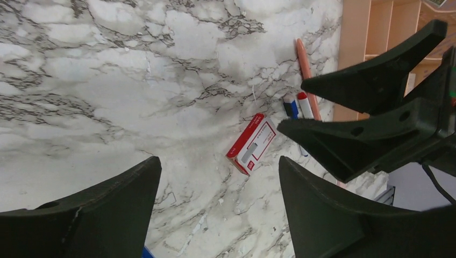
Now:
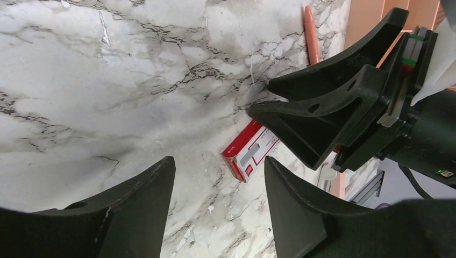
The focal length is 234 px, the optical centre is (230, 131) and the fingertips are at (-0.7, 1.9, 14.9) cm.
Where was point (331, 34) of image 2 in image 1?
[323, 59]
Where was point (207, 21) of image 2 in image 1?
[217, 54]
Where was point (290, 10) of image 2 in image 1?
[284, 42]
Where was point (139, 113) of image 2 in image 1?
[168, 120]
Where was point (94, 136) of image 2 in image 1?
[138, 135]
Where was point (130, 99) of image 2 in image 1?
[163, 110]
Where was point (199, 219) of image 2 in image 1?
[211, 209]
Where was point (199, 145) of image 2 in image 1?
[212, 147]
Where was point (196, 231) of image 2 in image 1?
[209, 219]
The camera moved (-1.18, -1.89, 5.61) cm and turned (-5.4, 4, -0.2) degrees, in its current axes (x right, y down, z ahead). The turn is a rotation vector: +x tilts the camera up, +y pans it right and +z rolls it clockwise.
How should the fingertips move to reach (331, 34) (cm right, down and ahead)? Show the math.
Match in image 1: (323, 59)
Lens distortion: small
With the camera's turn undone = (323, 59) rotated by (5.4, -4, 0.2) degrees = (308, 37)
Parallax in x = 308 - 331 = -23 px
Pixels from centre = 308 - 230 = 78 px
Depth = (focal length * move right - pixels from centre * move ahead) / parallax = (234 * (-1.18) - 78 * 5.61) / (-23) = (-276.12 - 437.58) / (-23) = -713.7 / (-23) = 31.0 cm
Right of the camera ≈ 13.6 cm
Down from the camera ≈ -13.1 cm
From the fingertips = (right, down, depth) - fingertips = (13.6, -13.1, 31.0) - (-0.7, 1.9, 14.9) = (14.3, -15.0, 16.1) cm
Would closing now pinch that exact spot? no
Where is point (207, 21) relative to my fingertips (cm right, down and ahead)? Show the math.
Match in image 1: (217, 54)
Lens distortion: small
With the camera's turn undone = (217, 54) rotated by (5.4, -4, 0.2) degrees = (200, 28)
Parallax in x = 200 - 207 = -7 px, too small to triangulate
Estimated depth ≈ 17.6 cm
Right of the camera = (x - centre x) * depth / focal length = (207 - 230) * 17.6 / 234 = -1.7 cm
Down from the camera = (y - centre y) * depth / focal length = (21 - 131) * 17.6 / 234 = -8.3 cm
From the fingertips = (right, down, depth) - fingertips = (-1.7, -8.3, 17.6) - (-0.7, 1.9, 14.9) = (-1.0, -10.2, 2.7) cm
Would closing now pinch that exact spot? no
